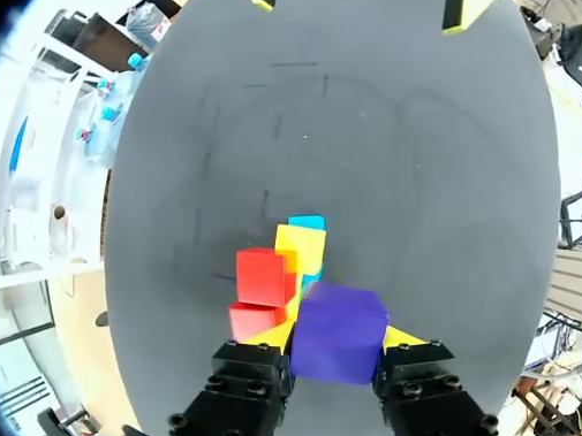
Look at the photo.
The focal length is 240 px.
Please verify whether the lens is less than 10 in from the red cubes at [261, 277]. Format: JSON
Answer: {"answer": true}
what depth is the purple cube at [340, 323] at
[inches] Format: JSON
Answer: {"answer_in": 2.9}
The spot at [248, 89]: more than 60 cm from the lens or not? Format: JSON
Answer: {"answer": false}
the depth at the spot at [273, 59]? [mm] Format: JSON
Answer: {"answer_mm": 269}
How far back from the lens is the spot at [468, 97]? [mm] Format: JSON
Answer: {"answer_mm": 210}
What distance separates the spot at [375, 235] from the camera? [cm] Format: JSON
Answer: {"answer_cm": 23.2}
